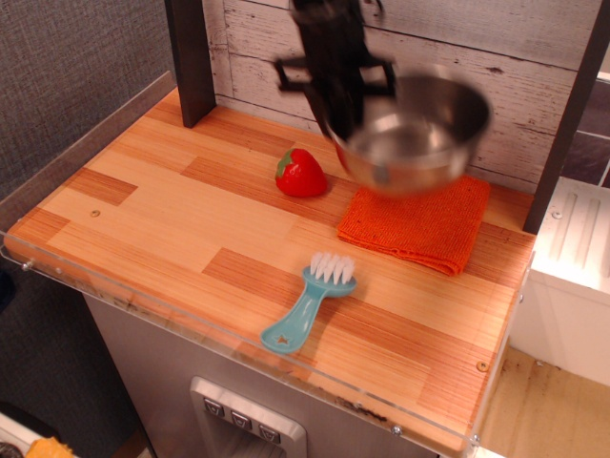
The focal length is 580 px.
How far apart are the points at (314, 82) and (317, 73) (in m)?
0.016
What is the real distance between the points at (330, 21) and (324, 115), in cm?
8.0
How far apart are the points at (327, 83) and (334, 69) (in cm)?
2.6
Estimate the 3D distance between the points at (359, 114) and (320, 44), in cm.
7.7
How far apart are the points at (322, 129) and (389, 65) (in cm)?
8.1
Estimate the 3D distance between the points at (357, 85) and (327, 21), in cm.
6.0
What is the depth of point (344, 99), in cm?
43.5
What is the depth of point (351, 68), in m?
0.422
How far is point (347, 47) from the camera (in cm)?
42.5
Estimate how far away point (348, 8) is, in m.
0.414
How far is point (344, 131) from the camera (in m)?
0.460
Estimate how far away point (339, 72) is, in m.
0.424
